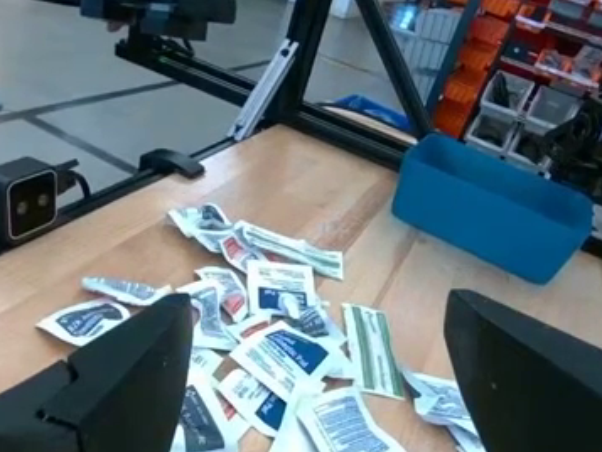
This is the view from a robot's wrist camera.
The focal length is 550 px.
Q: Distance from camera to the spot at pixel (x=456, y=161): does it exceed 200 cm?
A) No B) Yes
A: A
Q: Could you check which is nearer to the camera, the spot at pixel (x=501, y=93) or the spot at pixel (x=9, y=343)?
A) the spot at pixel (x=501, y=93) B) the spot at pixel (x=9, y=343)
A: B
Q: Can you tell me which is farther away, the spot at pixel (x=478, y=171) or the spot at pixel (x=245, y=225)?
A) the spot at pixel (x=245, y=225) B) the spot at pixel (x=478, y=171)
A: B
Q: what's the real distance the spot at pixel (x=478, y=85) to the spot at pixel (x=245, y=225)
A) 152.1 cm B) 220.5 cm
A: B
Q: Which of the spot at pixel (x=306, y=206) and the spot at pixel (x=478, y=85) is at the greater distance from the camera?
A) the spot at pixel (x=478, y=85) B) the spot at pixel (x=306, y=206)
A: A
